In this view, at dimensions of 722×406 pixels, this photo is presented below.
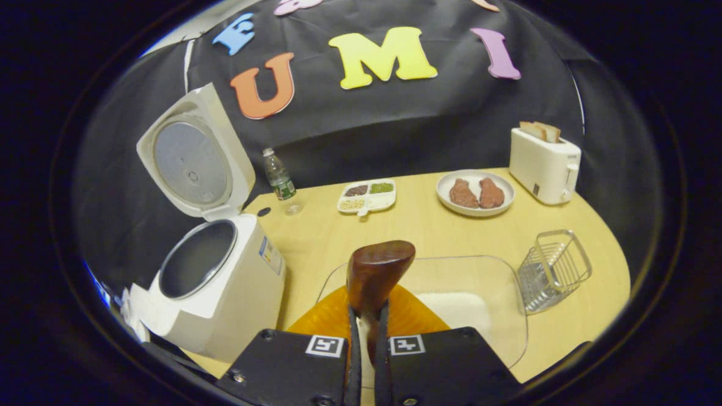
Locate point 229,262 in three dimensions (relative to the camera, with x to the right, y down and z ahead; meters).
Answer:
(-0.163, 0.082, 0.192)

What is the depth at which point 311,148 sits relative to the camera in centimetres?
72.6

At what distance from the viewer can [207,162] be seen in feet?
0.768

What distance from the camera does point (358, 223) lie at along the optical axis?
1.504ft

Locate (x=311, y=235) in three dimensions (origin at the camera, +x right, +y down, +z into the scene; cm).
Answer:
(-11.9, 8.8, 45.9)

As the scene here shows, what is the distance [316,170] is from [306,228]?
0.364 meters

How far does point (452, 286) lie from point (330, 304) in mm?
227

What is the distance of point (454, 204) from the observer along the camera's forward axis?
1.310 ft

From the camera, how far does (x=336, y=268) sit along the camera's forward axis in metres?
0.346

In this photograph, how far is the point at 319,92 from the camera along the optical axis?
24.04 inches

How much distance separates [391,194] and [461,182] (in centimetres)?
19.9

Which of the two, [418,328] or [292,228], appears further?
[292,228]

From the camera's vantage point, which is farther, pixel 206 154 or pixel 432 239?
pixel 432 239

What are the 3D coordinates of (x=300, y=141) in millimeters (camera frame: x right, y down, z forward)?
(-239, -276, 712)

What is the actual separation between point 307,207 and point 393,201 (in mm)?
271

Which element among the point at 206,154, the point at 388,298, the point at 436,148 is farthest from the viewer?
the point at 436,148

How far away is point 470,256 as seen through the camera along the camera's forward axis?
289mm

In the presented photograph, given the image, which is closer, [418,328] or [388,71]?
[418,328]

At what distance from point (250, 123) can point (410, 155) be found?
2.170 ft

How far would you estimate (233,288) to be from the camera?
17.0 cm

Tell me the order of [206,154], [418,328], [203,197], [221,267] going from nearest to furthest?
[418,328] → [221,267] → [206,154] → [203,197]

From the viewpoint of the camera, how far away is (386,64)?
1.740ft

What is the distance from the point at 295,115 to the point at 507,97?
2.740 ft
